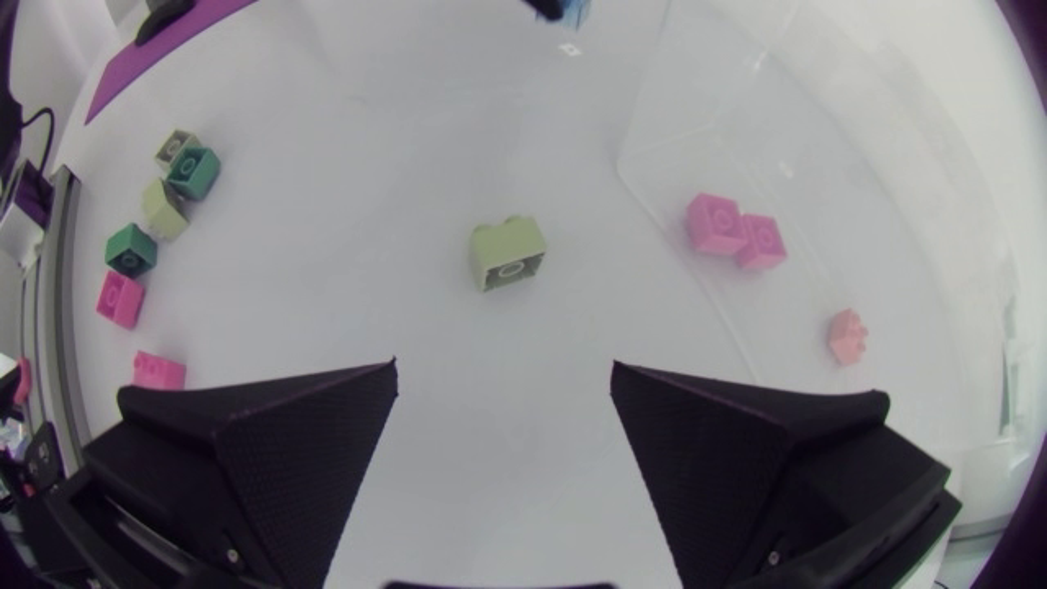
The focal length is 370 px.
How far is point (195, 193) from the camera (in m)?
0.18
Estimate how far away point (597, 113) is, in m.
0.26
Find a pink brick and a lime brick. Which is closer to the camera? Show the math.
Pink brick: at (735, 231), depth ~ 20.5 cm
Lime brick: at (509, 252), depth ~ 16.6 cm
Depths: 16.6 < 20.5
Closer: lime brick
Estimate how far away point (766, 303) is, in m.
0.21
